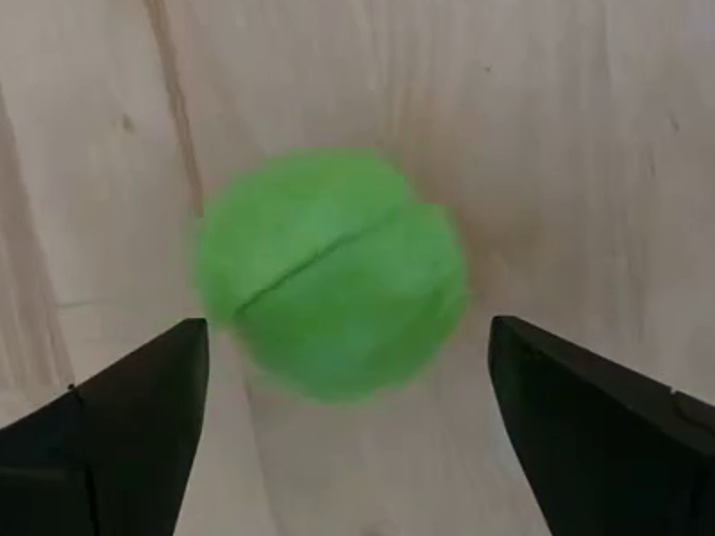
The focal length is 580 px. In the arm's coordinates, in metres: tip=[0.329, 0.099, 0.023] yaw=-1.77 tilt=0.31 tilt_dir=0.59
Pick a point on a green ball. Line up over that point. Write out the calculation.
Green ball: at (328, 256)
Spot straight below the gripper: (346, 339)
Gap right in the picture ≈ -0.004 m
Gap up in the picture ≈ 0.015 m
Picture right, in the arm's axes = (cos(yaw), sin(yaw)) = (cos(-1.77), sin(-1.77)) = (-0.198, -0.980)
Picture up, in the arm's axes = (-sin(yaw), cos(yaw)) = (0.980, -0.198)
Move = gap right × picture right + gap up × picture up = -0.004 × (-0.198, -0.980) + 0.015 × (0.980, -0.198) = (0.015, 0.001) m
Target = tip + move = (0.329, 0.099) + (0.015, 0.001) = (0.344, 0.100) m
Length of the move = √(0.015² + 0.001²) = 0.015 m
Lined up before the move (within 0.02 m)? 0.015 < 0.02, so yes
